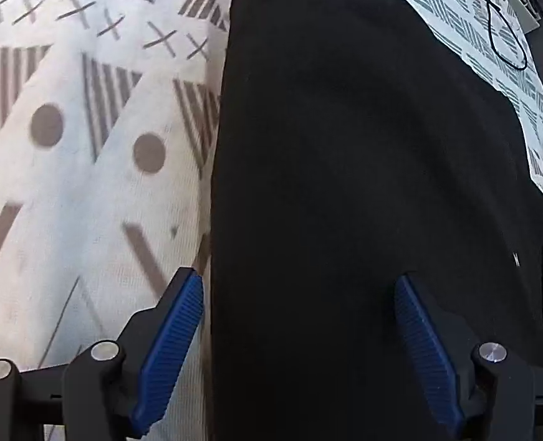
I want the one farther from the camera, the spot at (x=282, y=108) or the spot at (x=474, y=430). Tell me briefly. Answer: The spot at (x=282, y=108) is further.
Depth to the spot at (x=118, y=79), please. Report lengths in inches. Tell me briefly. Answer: It's about 5.5 in away.
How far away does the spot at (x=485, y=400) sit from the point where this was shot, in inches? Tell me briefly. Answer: Looks like 2.5 in.
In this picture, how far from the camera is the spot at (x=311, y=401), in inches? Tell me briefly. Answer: The depth is 4.4 in.
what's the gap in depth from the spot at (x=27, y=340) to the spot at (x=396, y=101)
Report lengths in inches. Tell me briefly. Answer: 2.2 in farther.
